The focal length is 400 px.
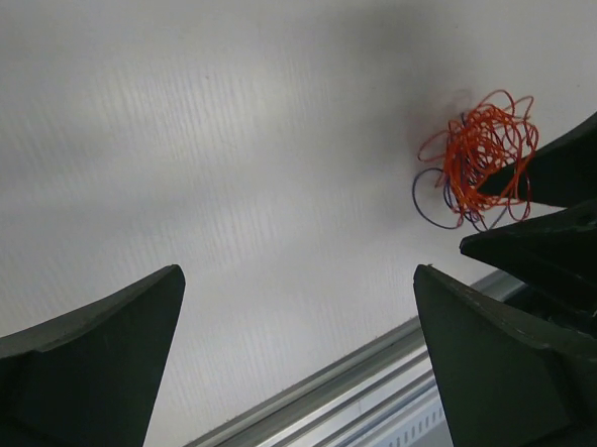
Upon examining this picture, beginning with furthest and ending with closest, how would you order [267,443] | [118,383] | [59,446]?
[267,443]
[118,383]
[59,446]

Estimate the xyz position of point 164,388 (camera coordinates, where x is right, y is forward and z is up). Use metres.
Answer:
(-0.098, 0.281, -0.119)

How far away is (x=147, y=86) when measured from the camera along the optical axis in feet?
0.738

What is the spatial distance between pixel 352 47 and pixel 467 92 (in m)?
0.127

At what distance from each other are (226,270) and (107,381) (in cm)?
18.7

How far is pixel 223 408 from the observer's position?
0.311 metres

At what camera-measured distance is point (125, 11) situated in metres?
0.211

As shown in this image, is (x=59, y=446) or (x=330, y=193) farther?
(x=330, y=193)

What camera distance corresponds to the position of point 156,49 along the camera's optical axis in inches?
8.76

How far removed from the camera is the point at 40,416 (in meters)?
0.069

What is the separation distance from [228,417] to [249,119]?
0.233 m

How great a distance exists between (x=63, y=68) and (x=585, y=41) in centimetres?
48.0

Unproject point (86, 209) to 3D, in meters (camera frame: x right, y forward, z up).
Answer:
(-0.123, 0.225, 0.008)

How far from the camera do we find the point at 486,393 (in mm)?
92

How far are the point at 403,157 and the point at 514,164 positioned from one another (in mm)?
84

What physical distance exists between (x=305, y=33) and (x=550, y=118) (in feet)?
1.003

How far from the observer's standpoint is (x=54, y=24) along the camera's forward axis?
0.197 meters

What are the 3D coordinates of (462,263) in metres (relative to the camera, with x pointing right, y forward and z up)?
(0.167, 0.411, -0.042)

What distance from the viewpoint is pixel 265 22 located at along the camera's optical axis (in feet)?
0.817

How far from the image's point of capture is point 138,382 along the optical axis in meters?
0.110

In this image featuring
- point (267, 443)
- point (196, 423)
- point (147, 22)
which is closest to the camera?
point (147, 22)

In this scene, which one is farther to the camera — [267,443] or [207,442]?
[267,443]

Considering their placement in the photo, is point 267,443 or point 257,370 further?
point 267,443
